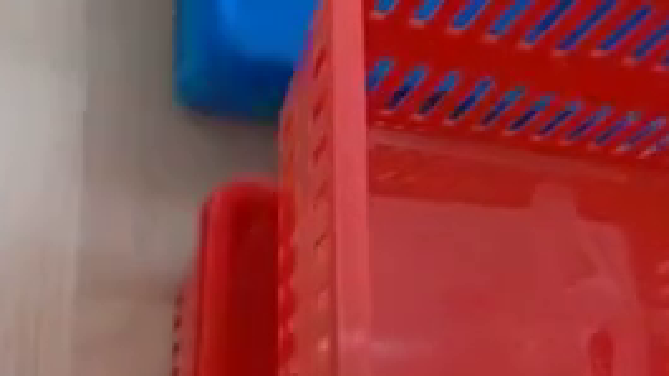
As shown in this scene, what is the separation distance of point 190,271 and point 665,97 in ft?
0.41

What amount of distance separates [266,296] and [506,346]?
0.06 m

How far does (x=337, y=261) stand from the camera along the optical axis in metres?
0.10

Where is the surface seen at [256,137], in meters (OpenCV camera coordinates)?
(-0.025, -0.015, 0.257)

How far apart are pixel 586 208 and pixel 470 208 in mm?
32

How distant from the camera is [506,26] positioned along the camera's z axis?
0.16 metres

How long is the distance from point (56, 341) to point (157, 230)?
0.143ft

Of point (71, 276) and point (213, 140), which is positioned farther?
point (213, 140)

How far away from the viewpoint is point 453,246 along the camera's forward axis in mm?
185

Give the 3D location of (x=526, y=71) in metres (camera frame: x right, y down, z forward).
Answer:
(0.038, -0.023, 0.173)

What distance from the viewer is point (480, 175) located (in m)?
0.19

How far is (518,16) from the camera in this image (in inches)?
6.17

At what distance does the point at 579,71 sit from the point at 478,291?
0.165 ft

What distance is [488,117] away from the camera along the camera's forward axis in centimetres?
18.7

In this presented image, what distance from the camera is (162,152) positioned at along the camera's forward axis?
241mm

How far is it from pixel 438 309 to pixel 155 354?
88 mm

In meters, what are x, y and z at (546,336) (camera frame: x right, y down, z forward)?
(0.048, 0.034, 0.188)

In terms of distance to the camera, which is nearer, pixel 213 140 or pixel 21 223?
pixel 21 223

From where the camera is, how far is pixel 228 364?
7.00 inches

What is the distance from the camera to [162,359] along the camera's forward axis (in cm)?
22.5
